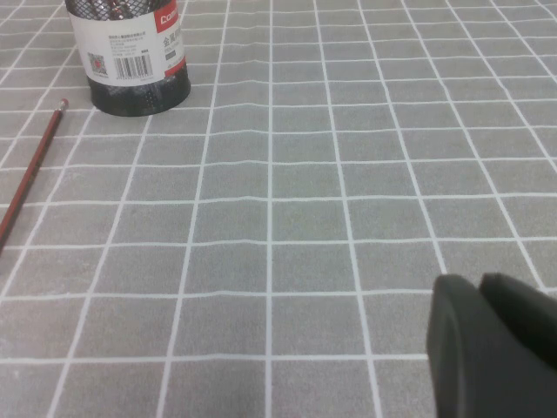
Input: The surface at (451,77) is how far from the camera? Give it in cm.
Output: About 43.7 cm from the camera.
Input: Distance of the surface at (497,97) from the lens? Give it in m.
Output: Maybe 0.413 m.
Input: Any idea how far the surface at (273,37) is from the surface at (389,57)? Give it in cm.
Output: Somewhere around 11.4 cm.
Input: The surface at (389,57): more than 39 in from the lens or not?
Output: no
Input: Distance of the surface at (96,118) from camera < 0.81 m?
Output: yes
